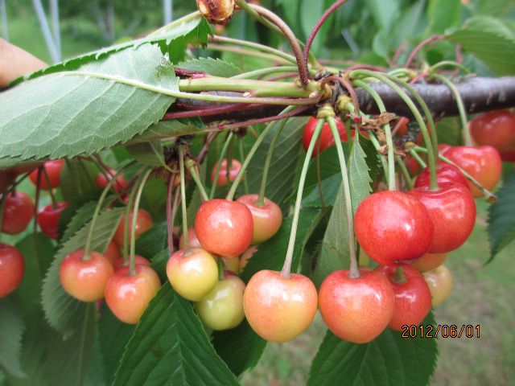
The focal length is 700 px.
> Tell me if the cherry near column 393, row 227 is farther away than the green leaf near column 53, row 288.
Nope.
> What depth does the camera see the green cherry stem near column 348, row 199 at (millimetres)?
Around 200 millimeters.
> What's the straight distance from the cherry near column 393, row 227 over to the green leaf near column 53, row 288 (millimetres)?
Around 132 millimeters.
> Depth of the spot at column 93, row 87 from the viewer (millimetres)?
Around 203 millimeters.
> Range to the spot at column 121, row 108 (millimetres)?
Around 203 millimeters.
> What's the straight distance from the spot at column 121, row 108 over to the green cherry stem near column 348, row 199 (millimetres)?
Around 70 millimeters.
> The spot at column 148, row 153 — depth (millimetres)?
Around 231 millimeters.
